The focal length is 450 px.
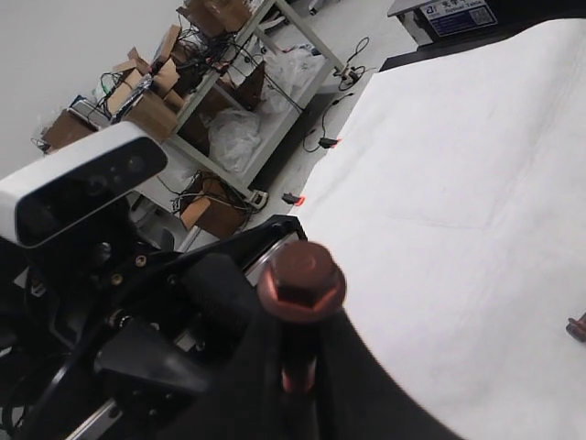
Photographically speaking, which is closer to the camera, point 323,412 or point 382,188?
point 323,412

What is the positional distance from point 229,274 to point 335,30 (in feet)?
11.896

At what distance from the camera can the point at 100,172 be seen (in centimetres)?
15.9

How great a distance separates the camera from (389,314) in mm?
503

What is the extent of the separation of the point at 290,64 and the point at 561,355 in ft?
9.091

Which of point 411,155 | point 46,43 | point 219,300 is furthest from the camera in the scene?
point 46,43

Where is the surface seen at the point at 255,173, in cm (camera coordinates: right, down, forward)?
(-24.7, -15.9, 262.9)

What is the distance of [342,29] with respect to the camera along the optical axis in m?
3.418

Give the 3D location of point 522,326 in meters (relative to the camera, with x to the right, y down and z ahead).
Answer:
(0.194, 0.109, 0.391)

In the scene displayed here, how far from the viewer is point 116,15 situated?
3724mm

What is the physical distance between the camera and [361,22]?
10.651 feet

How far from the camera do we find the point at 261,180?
2.910 m

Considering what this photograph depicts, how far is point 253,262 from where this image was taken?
6.91 inches

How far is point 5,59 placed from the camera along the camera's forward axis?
11.390 feet

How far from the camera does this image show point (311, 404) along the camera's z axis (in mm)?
110

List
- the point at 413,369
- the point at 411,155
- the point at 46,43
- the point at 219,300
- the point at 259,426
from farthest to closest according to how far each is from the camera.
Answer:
the point at 46,43, the point at 411,155, the point at 413,369, the point at 219,300, the point at 259,426

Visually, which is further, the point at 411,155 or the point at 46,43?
the point at 46,43

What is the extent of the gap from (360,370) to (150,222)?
11.326ft

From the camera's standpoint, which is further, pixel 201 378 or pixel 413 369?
pixel 413 369

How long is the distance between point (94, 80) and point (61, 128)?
734 mm

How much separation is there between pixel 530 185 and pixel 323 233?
30.3 cm

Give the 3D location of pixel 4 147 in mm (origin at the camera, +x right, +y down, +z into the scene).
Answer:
(-2300, -422, 3560)

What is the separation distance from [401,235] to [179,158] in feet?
7.706
